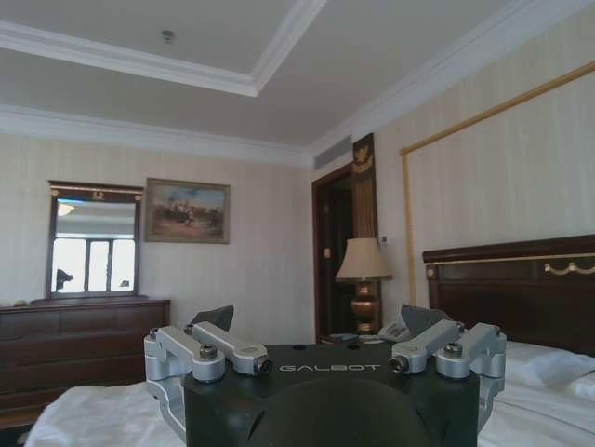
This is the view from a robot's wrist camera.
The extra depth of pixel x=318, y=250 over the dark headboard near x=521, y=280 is 2.20 m.
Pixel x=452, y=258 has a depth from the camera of 2.36 m.
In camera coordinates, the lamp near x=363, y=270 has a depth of 2.79 m.
